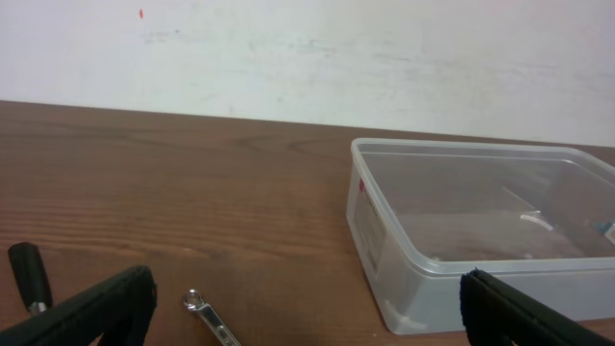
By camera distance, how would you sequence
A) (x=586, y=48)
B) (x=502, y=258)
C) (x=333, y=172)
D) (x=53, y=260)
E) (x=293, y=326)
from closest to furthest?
(x=293, y=326) < (x=53, y=260) < (x=502, y=258) < (x=333, y=172) < (x=586, y=48)

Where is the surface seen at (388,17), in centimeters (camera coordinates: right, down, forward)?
(13.8, -26.5, 53.7)

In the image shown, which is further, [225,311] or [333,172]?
[333,172]

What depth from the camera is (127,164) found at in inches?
17.01

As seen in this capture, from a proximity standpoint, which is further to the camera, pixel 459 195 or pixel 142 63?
pixel 142 63

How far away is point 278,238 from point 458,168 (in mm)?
234

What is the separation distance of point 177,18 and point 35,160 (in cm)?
29.5

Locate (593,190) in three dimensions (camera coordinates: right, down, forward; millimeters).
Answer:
(329, 20, 357)

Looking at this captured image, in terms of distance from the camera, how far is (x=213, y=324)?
24.8 cm

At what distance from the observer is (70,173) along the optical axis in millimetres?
403

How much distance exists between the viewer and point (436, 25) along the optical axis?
549 mm

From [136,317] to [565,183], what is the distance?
18.67 inches

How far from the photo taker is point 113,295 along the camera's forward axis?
0.251 feet

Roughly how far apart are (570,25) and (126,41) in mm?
785

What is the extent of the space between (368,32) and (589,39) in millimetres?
423

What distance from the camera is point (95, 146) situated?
1.525 feet

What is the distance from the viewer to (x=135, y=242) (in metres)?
0.317

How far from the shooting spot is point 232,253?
0.320m

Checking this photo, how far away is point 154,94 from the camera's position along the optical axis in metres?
0.573

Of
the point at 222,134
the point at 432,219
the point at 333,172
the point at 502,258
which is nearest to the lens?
the point at 502,258

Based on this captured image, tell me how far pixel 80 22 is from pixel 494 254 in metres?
0.689

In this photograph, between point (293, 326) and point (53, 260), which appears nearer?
point (293, 326)

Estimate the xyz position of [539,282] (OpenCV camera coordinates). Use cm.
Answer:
(16.9, 8.0, 22.7)
